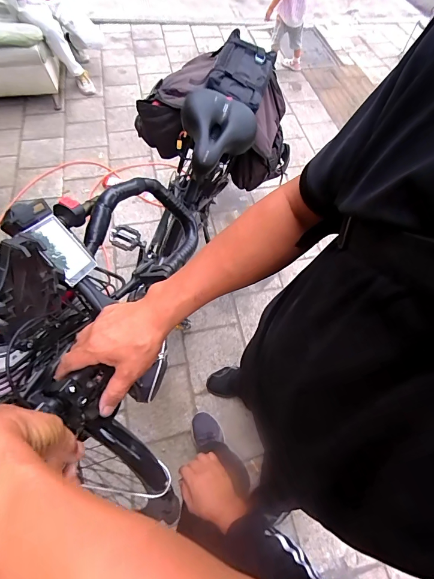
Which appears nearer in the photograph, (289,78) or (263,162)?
(263,162)

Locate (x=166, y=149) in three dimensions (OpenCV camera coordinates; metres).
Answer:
(-0.174, -0.491, 1.134)

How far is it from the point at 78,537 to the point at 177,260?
482 mm

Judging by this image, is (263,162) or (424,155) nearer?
(424,155)

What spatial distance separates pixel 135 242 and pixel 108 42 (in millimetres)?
2063

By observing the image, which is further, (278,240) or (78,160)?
(78,160)

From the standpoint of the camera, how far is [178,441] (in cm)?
127.9

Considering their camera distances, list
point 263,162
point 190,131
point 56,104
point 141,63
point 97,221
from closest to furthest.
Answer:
point 97,221 → point 190,131 → point 263,162 → point 56,104 → point 141,63

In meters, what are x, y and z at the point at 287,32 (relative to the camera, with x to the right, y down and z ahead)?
(0.473, -1.728, 2.074)

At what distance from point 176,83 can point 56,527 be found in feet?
3.68

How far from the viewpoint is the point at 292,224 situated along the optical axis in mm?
401

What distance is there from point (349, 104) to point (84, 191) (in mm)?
1791

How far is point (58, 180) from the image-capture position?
175.4cm

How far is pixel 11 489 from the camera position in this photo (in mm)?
250

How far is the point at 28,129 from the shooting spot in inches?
75.37

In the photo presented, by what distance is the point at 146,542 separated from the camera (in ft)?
0.77

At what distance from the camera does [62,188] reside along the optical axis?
1749mm

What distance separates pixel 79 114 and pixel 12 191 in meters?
0.64

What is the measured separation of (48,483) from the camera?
9.99 inches

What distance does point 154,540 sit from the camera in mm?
237

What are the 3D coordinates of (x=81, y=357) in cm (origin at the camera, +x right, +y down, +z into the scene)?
(-16.9, 8.3, 43.9)

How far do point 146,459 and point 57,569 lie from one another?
68.7 cm

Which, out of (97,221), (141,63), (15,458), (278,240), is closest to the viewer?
(15,458)
